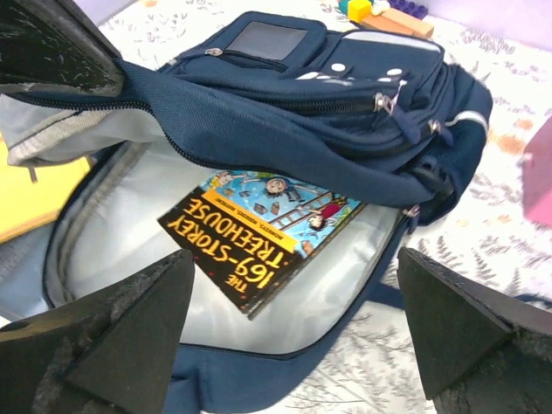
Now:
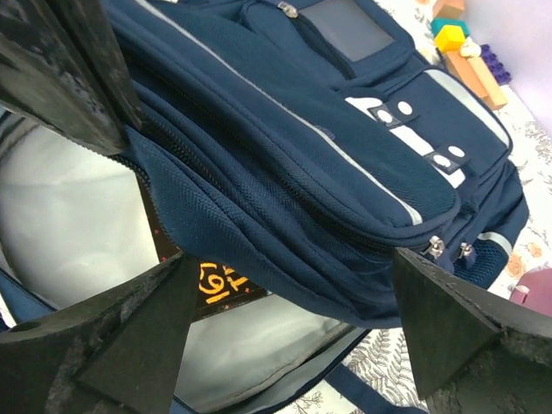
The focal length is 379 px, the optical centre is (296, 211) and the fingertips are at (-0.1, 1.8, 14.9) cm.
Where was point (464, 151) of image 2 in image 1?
[401, 68]
